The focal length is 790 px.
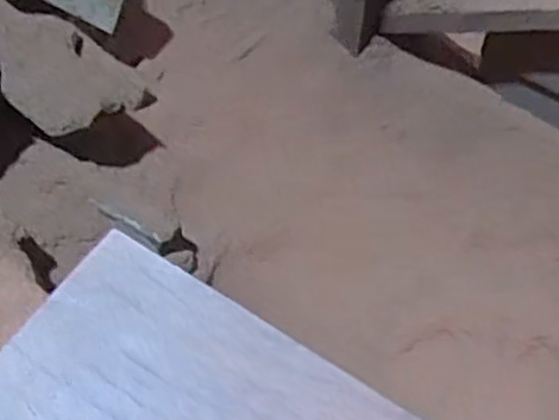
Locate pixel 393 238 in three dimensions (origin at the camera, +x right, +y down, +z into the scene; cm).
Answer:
(18.4, 4.6, 129.0)

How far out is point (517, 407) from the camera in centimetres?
114.4

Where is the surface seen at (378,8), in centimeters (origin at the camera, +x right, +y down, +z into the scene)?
(16.7, -33.8, 132.7)

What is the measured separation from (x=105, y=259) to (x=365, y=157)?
3.133 feet

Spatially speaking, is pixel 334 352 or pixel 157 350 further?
pixel 334 352

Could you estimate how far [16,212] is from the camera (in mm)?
1052

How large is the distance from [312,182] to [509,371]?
42.6cm

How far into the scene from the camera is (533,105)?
1.390 meters

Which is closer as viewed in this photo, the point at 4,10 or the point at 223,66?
the point at 4,10

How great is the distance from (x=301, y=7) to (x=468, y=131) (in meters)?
0.362

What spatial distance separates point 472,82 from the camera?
140.3 centimetres

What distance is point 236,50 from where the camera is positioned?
1360 millimetres

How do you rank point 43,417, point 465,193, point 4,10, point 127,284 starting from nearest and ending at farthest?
point 43,417
point 127,284
point 4,10
point 465,193

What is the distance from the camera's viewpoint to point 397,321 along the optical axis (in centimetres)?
123.5

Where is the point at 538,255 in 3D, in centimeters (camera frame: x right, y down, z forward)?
(41.3, 7.2, 126.7)

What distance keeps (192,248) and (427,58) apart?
1.815ft

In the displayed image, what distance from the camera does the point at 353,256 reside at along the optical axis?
1.276 meters

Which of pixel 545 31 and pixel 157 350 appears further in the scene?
pixel 545 31

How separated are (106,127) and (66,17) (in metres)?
0.178

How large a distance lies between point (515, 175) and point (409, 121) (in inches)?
7.92

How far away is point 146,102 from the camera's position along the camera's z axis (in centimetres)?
123.9

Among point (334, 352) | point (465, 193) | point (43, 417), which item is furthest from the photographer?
point (465, 193)

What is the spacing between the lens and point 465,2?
1234 mm
